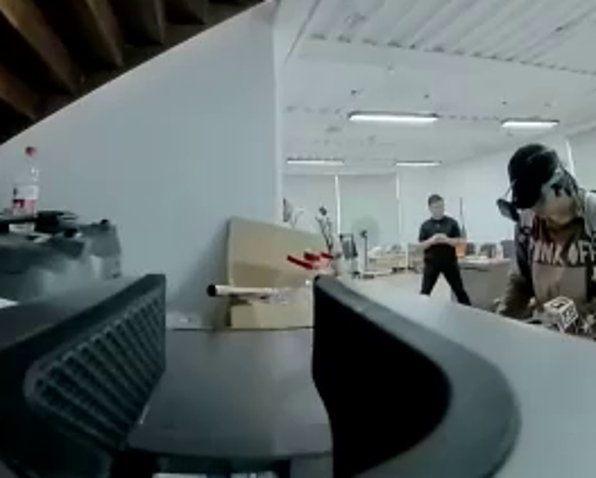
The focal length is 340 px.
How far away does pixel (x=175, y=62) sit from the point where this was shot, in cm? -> 163 centimeters
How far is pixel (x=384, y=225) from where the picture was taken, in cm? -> 586 centimeters
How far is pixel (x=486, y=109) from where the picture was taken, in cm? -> 443 centimeters
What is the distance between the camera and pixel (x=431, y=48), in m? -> 2.85 meters
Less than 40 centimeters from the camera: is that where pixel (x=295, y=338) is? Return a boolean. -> false
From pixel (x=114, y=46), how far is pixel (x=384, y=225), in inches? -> 203 inches
